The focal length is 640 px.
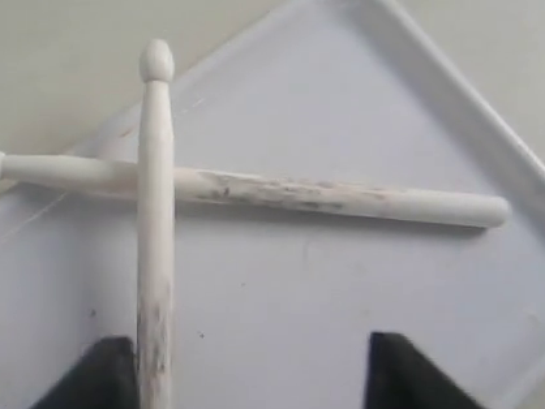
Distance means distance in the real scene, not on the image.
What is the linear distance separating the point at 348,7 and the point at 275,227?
0.11 m

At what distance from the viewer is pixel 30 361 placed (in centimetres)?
25.3

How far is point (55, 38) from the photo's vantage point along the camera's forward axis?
0.960 ft

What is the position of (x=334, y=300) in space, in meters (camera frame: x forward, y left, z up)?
(0.273, -0.026, -0.041)

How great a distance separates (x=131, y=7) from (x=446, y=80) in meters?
0.15

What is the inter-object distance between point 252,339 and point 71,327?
2.92 inches

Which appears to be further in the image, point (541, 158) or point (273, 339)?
point (541, 158)

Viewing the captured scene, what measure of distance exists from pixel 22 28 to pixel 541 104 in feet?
0.80

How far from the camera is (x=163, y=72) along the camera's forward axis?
10.09 inches

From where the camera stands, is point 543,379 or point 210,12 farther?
point 210,12

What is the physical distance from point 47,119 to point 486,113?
19.8 cm

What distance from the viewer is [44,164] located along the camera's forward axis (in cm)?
25.6

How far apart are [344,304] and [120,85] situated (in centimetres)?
14.0

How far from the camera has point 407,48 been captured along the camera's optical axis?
0.31 m

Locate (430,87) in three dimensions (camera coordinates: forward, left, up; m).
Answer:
(0.304, -0.074, 0.054)

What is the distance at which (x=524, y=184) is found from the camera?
0.969 ft

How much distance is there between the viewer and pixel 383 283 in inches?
10.94

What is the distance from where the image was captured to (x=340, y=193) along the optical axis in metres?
0.28

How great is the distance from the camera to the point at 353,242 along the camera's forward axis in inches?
11.07

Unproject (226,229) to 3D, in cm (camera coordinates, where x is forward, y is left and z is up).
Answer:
(27.6, 2.0, -1.1)

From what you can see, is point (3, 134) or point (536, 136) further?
point (536, 136)
